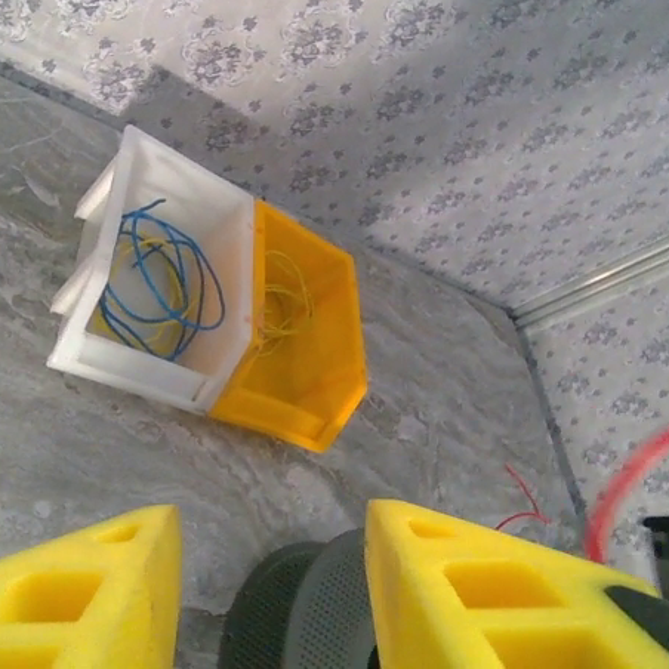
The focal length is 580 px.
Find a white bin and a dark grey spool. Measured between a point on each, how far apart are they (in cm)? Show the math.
White bin: at (135, 373), depth ≈ 38.9 cm
Dark grey spool: at (298, 610), depth ≈ 35.5 cm
Offset across the image ≈ 17.8 cm
Depth offset = 38.9 - 35.5 = 3.4 cm
Straight-line distance = √(offset across the image² + depth offset²) = √(17.8² + 3.4²) = 18.1 cm
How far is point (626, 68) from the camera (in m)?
0.560
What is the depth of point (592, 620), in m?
0.057
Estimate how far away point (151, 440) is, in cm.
41.9
